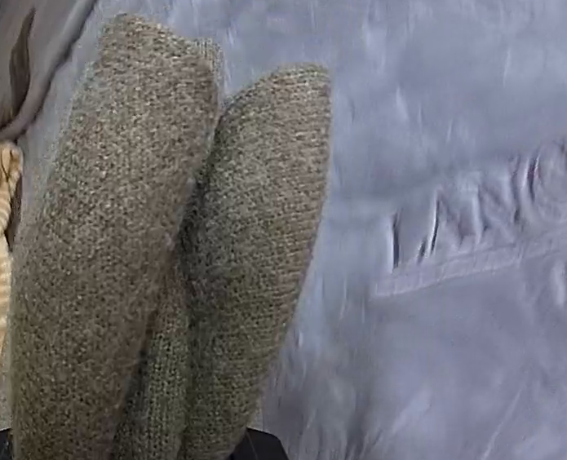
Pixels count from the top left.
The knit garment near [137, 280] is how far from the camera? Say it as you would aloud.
Seven centimetres
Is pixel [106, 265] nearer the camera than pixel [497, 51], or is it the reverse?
Pixel [106, 265]
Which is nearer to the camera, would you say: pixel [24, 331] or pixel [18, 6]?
Pixel [24, 331]
